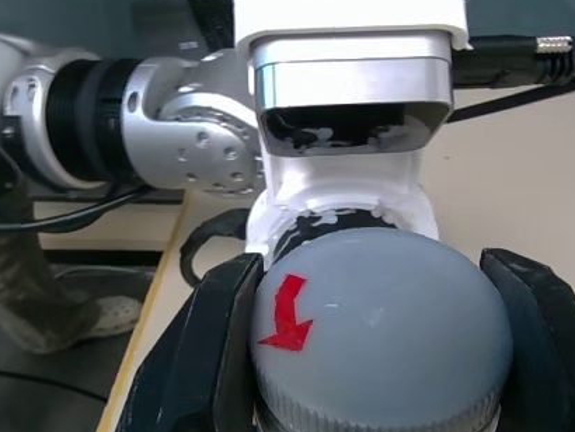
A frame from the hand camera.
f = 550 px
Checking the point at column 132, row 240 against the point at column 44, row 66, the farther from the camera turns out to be the point at column 132, row 240.
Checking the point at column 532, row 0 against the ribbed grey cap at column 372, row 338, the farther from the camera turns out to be the point at column 532, row 0.
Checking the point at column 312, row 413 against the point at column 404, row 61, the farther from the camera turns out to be the point at column 404, row 61.
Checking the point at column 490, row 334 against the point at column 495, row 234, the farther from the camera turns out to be the point at column 495, row 234.
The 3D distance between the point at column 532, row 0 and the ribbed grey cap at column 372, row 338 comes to 114.1cm.
